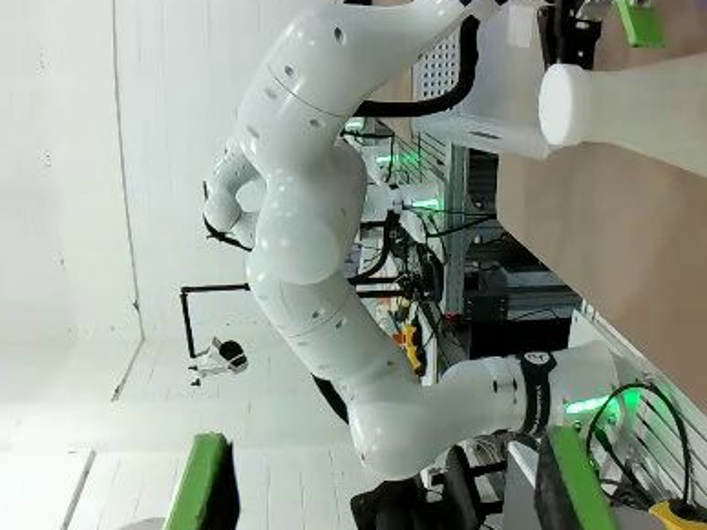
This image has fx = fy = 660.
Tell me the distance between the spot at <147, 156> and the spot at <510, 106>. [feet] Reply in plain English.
That's roughly 14.6 feet.
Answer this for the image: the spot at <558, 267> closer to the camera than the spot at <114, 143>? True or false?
true
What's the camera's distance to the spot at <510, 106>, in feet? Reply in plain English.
About 2.9 feet.
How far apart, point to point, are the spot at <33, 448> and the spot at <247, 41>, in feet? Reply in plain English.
Roughly 10.7 feet in a straight line.
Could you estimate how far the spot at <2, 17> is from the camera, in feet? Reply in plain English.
Close to 14.4 feet.
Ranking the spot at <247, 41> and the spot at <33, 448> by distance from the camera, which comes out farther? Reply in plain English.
The spot at <247, 41> is further away.
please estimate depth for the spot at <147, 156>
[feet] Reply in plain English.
The camera is 16.1 feet from the spot at <147, 156>.
